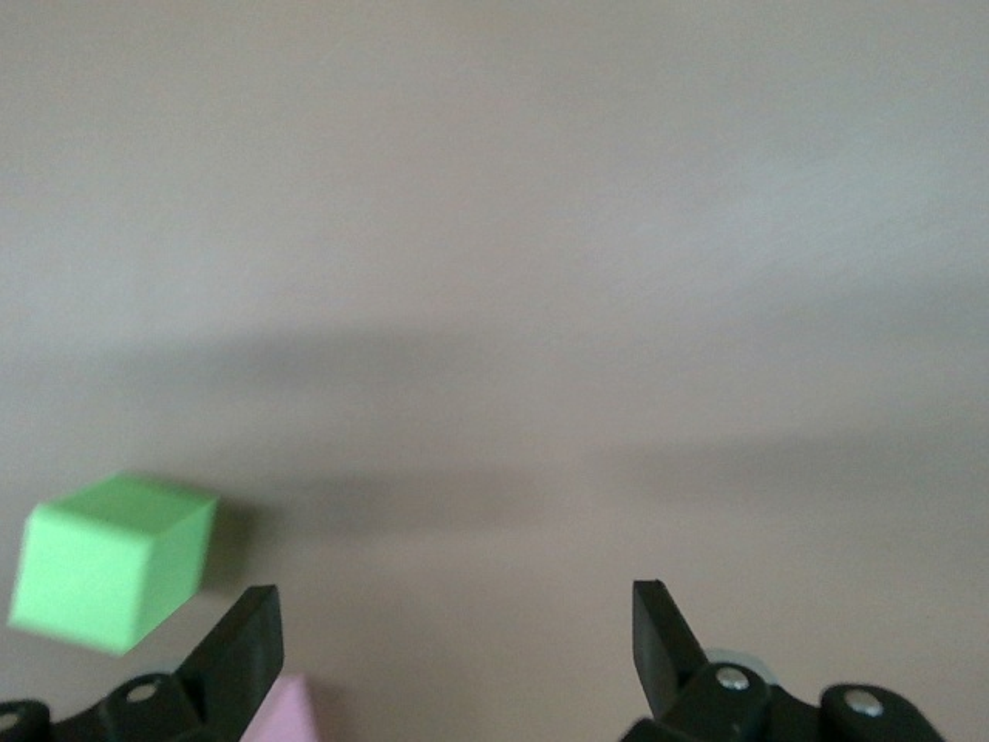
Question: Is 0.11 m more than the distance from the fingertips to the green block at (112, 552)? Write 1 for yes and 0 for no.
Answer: 0

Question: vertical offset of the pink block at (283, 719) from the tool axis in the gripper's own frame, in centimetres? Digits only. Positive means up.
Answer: -16.3

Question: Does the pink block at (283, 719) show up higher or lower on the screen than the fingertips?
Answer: lower

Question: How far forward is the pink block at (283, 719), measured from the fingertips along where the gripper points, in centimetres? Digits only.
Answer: 16.7

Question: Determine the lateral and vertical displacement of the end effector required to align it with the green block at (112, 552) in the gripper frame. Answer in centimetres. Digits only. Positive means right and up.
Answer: [-16.7, -3.6]

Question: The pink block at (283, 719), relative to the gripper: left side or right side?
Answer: left

